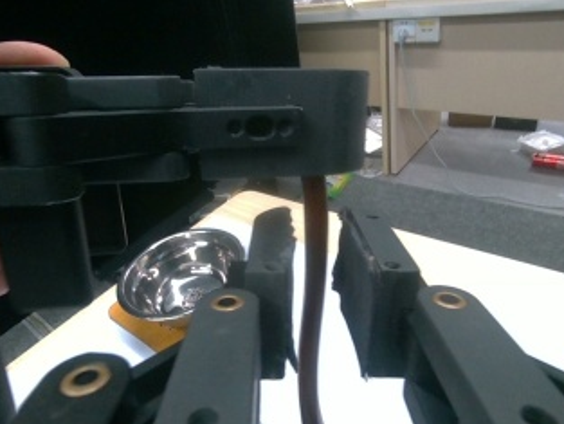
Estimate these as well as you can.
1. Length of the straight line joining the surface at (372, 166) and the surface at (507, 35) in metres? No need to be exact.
The direct distance between the surface at (372, 166) and the surface at (507, 35) works out to 0.79 m.
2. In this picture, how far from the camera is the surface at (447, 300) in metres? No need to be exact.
The distance from the camera to the surface at (447, 300) is 0.09 m.
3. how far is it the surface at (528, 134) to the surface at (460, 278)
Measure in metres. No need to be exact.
Straight-line distance, the surface at (528, 134) to the surface at (460, 278): 1.92 m.
